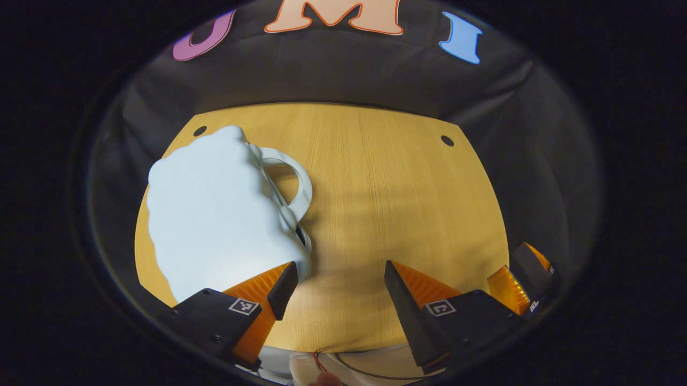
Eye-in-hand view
Guess how far the surface at (268, 135) is from the lens. Give it in cm. No need to be exact.

42cm

Distance of the surface at (446, 246) from the lens? Give it in cm. No need to be exact.

34cm

Report the point-to-point distance between the wooden counter at (386, 203) and the surface at (268, 135). Give it in cm. No need to be exact.

38cm

How far into the scene is the surface at (312, 81), counting from the camera? Give it in cm. No need to be exact.

40cm

Give me the range from the camera to the wooden counter at (386, 203). Give it in cm. No need to be exact.

37cm

Camera-wise, the surface at (378, 307) or the surface at (265, 277), which is closer?

the surface at (265, 277)

